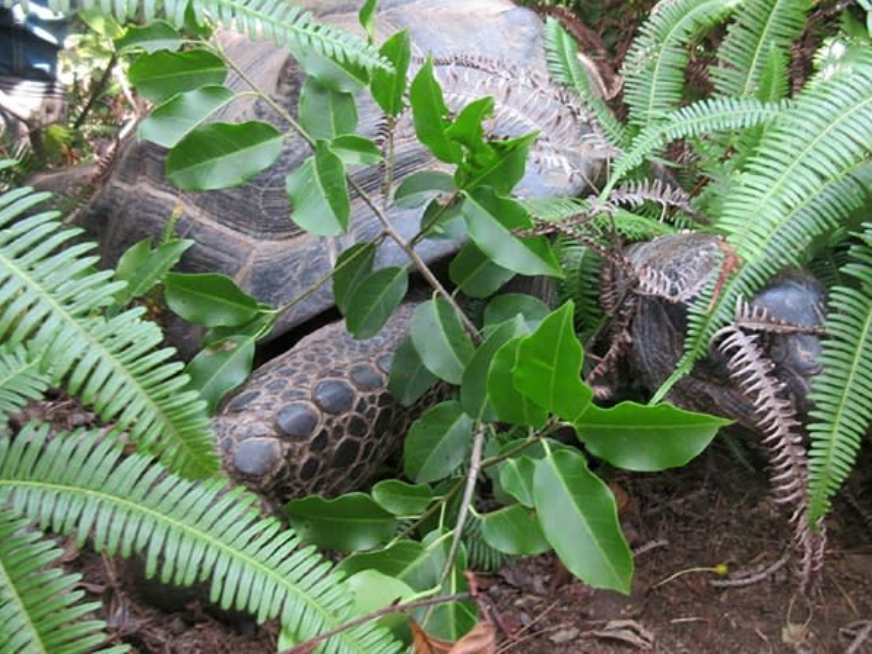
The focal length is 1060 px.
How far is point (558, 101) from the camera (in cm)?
138.8
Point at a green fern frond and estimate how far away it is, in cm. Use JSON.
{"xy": [830, 159], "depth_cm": 101.1}
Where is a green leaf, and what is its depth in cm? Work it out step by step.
Location: (646, 434)
Edges: (576, 432), (726, 425)
Apparent size = √((726 - 576)² + (432 - 425)²) = 150 px
Physical size ≈ 11.7 cm
Depth = focal length × physical size / apparent size = 1060 × 11.7 / 150 = 82.7 cm
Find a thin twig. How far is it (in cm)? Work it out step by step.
Location: (371, 618)
Edges: (281, 651), (465, 593)
Apparent size = √((465 - 281)² + (651 - 593)²) = 193 px
Physical size ≈ 13.8 cm
Depth = focal length × physical size / apparent size = 1060 × 13.8 / 193 = 75.8 cm
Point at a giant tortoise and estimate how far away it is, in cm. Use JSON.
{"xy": [292, 264], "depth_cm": 139.0}
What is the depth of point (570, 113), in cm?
139.0
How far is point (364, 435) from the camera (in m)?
1.248
